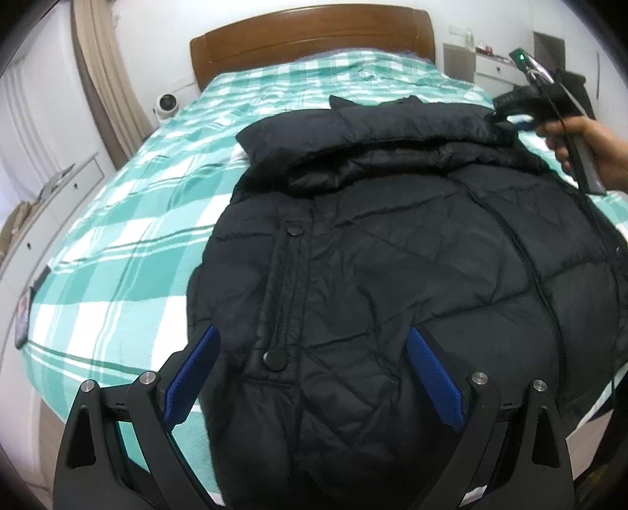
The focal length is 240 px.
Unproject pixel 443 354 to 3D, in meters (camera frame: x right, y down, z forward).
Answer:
(0.055, 0.039, 0.086)

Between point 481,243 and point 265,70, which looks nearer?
point 481,243

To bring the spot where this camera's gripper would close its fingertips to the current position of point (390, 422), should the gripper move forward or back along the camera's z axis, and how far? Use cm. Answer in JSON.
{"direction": "back", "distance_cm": 2.1}

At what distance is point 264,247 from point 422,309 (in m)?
0.132

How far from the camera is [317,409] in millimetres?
124

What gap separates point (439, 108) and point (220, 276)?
338mm

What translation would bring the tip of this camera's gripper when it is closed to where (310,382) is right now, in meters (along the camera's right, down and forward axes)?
(-0.001, 0.039, 0.004)

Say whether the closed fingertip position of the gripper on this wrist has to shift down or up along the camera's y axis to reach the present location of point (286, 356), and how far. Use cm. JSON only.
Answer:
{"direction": "down", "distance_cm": 2.6}

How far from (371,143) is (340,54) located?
149.8cm

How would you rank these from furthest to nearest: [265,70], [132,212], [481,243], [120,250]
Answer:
[265,70] > [132,212] > [120,250] > [481,243]

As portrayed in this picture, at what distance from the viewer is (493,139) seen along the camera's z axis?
0.233 m

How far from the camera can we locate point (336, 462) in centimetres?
10.6

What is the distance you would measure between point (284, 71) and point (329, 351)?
1.591m

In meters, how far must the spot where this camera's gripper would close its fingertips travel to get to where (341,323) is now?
0.031

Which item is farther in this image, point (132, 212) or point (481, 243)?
point (132, 212)

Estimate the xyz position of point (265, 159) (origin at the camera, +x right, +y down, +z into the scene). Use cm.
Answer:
(-5.5, -11.8, 26.1)

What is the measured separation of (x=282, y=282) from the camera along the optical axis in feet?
0.585

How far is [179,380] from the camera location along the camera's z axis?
69 millimetres

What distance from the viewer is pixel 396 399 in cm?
11.3

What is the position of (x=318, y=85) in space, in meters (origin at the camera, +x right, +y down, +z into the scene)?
(0.035, -0.899, 1.002)

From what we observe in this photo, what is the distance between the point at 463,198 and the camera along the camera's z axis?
0.661 feet

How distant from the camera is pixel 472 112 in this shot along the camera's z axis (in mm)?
243

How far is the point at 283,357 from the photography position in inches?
5.66

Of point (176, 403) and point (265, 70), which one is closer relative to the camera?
point (176, 403)

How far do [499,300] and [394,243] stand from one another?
88mm

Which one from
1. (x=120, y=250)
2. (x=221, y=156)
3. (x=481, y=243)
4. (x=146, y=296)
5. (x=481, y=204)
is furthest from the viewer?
(x=221, y=156)

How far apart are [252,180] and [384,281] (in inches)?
7.85
